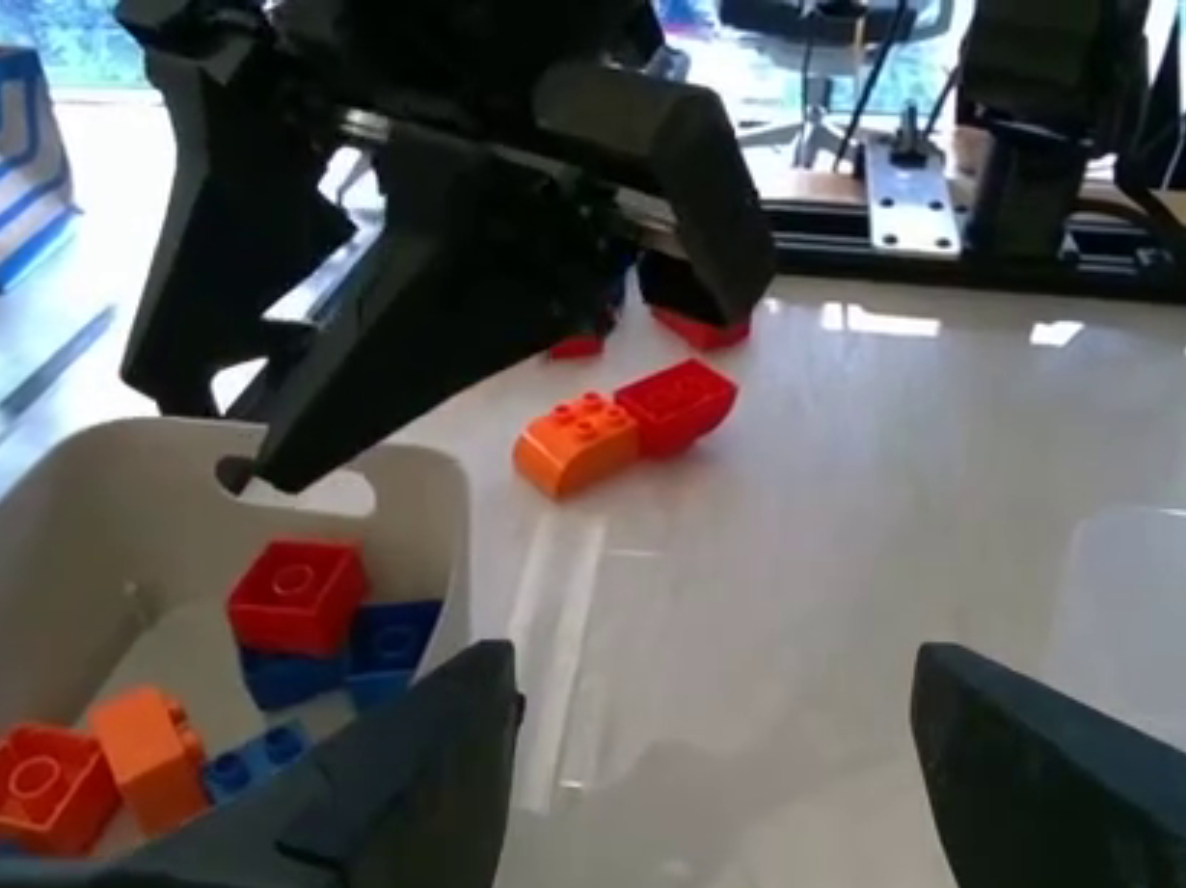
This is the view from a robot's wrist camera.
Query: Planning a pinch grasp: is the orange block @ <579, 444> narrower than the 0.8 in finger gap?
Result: no
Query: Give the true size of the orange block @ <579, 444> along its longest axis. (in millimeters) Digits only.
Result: 52
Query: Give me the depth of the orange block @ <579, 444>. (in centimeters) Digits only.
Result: 39.7
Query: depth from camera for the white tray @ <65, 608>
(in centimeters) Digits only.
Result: 30.1
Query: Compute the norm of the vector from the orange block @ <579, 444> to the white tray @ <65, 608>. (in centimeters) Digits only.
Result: 20.0
